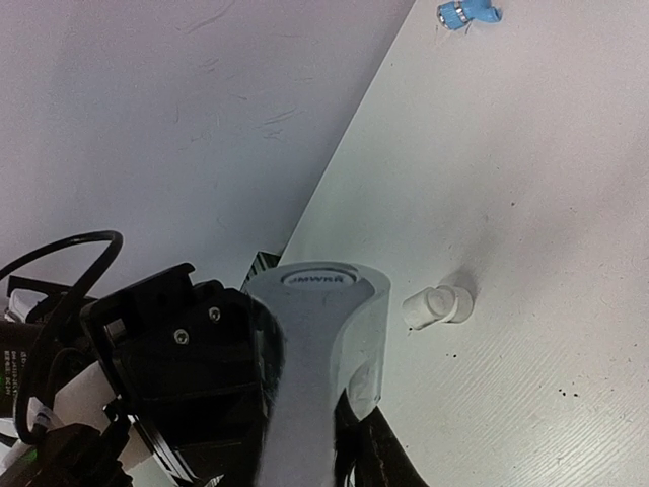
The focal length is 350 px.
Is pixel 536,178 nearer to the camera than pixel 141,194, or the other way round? pixel 536,178
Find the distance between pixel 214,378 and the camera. 11.2 centimetres
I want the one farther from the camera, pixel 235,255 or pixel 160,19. pixel 235,255
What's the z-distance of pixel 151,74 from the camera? 43.0 centimetres
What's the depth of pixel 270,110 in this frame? 53.0 centimetres
